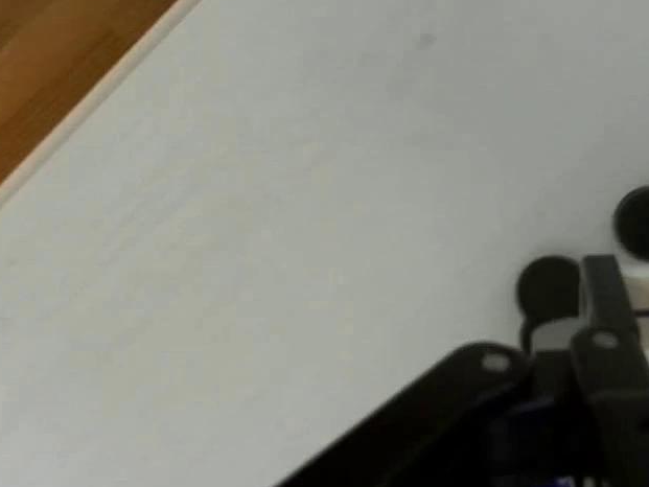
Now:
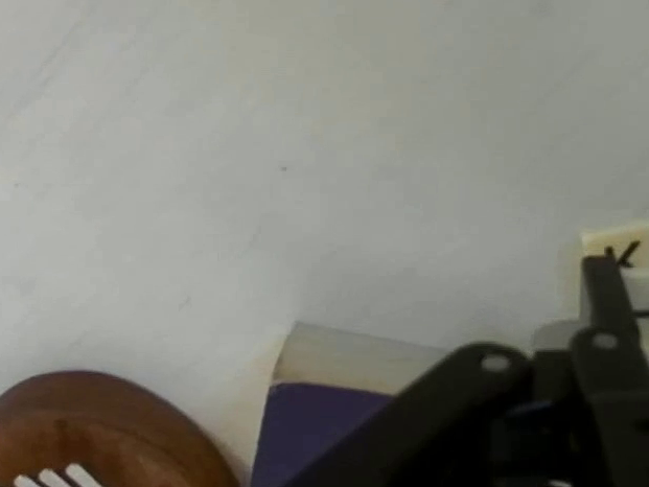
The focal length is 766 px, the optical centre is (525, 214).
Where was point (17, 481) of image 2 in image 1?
out of view
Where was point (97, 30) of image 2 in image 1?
[13, 420]
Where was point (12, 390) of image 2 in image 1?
out of view
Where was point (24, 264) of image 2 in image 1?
out of view
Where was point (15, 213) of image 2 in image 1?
out of view
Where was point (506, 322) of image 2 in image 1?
out of view
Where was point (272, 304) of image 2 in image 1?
out of view
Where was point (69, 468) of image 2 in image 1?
out of view
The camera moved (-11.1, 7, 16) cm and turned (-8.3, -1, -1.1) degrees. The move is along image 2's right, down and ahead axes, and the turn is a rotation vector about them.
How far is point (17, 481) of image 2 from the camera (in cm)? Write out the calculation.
In image 1: out of view, so can't triangulate
Depth ≈ 16.5 cm
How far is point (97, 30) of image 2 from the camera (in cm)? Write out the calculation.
In image 1: (13, 420)
Lens distortion: small
Without the rotation = (13, 420) rotated by (8.3, 1, 1.1) degrees = (43, 294)
Shift in y = 294 − 30 = 264 px
Pixels from centre = 294 − 214 = 80 px
Depth = (focal length × move down − pixels from centre × move ahead) / shift = (766 × 7 − 80 × 16) / 264 = (5362 − 1280) / 264 = 4082 / 264 = 15.5 cm
